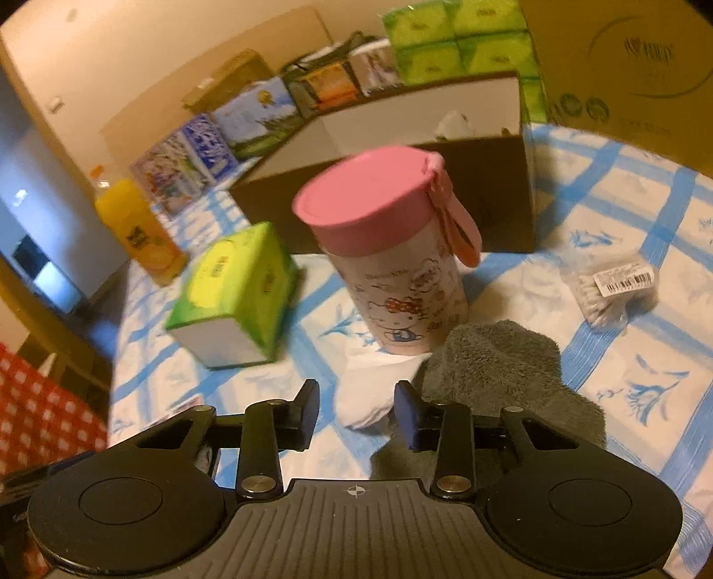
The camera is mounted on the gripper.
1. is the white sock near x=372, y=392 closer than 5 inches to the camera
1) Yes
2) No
2)
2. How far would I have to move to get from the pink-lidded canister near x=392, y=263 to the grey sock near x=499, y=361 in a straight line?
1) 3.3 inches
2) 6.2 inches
1)
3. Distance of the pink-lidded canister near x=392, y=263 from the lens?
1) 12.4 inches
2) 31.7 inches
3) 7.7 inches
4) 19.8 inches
3)
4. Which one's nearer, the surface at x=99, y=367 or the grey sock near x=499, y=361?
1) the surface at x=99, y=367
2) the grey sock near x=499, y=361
2)
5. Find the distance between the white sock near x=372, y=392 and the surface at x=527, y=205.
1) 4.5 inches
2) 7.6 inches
2)
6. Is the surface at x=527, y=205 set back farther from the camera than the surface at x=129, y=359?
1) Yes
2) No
2)
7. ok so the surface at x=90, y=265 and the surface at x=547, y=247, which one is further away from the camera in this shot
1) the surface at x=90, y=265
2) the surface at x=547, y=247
1)
